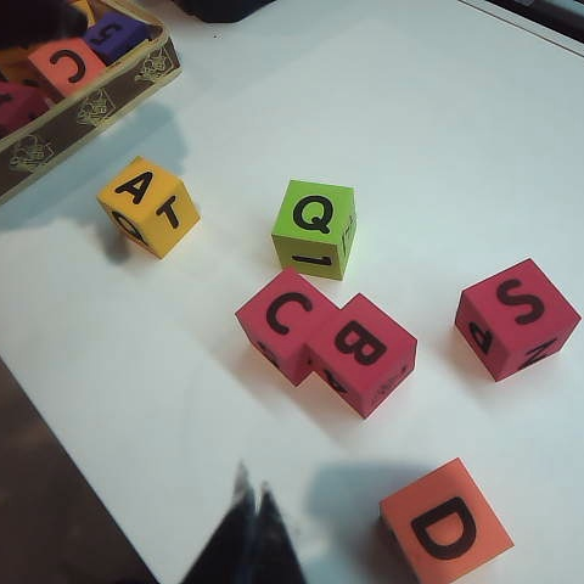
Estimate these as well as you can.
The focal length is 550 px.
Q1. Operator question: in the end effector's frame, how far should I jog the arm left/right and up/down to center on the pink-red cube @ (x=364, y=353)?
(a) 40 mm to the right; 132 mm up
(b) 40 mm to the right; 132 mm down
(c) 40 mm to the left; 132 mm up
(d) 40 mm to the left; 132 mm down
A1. (b) 40 mm to the right; 132 mm down

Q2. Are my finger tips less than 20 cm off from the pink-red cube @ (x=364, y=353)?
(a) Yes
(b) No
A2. (b) No

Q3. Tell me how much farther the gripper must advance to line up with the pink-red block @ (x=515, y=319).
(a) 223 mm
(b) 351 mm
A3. (a) 223 mm

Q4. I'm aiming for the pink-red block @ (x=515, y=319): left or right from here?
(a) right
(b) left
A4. (a) right

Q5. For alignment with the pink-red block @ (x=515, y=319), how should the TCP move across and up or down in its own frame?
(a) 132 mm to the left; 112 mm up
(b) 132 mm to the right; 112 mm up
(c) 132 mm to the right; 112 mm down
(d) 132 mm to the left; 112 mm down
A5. (c) 132 mm to the right; 112 mm down

